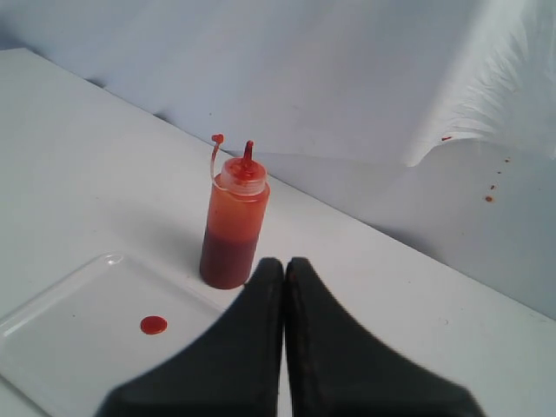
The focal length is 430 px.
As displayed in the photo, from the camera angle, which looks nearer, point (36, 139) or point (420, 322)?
point (420, 322)

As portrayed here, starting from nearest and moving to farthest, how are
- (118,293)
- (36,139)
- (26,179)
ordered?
(118,293), (26,179), (36,139)

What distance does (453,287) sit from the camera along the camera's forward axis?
669 millimetres

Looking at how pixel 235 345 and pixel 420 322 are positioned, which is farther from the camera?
pixel 420 322

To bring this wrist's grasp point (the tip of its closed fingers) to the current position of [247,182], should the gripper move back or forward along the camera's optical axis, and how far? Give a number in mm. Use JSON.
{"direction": "forward", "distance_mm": 363}

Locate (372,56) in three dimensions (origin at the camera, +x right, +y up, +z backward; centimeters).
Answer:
(13.1, 18.8, -59.9)

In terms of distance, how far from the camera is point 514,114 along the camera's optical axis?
0.55m

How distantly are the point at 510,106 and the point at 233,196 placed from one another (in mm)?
371

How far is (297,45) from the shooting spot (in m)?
0.69

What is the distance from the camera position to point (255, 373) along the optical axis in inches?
2.42

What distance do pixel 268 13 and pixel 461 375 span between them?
1.932ft

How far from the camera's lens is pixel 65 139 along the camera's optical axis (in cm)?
78.1

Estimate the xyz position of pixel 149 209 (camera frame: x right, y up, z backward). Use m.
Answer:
(-0.199, -0.028, -0.667)

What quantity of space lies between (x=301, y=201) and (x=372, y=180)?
0.442ft

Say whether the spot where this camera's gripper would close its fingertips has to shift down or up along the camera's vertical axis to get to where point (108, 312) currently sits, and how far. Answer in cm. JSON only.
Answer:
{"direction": "down", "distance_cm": 10.5}

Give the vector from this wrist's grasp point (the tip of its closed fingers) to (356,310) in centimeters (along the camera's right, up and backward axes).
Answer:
(10.6, -12.8, -46.4)

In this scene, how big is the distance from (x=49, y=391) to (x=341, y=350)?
442mm

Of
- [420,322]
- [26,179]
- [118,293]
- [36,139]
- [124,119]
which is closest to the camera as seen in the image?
[118,293]

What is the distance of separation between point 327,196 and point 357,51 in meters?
0.27

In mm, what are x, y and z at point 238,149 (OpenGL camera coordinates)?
(-78, 82, -843)

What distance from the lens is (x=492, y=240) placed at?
66.5 cm

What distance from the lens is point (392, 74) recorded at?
0.58m

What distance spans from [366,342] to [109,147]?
0.79 meters

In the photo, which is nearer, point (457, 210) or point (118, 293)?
point (118, 293)

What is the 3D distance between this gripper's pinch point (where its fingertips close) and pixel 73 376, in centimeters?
39.8

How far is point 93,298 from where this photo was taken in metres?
0.51

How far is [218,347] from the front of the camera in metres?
0.07
